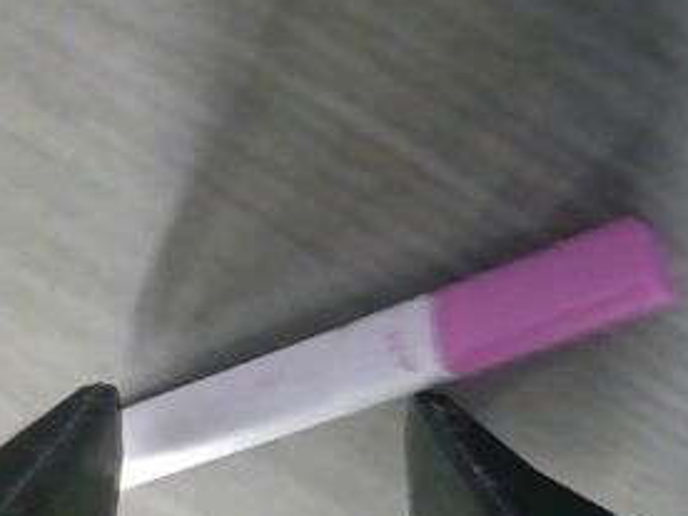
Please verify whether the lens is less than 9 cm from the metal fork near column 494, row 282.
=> No metal fork in view, so I can't say.
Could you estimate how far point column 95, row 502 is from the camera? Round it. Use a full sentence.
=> In this image, the depth of point column 95, row 502 is roughly 13 cm.
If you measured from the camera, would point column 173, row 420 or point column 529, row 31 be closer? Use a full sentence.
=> Measured from the camera, the closer of point column 173, row 420 and point column 529, row 31 is point column 529, row 31.
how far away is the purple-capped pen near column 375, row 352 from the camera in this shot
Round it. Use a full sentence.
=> The purple-capped pen near column 375, row 352 has a depth from the camera of 14 cm.
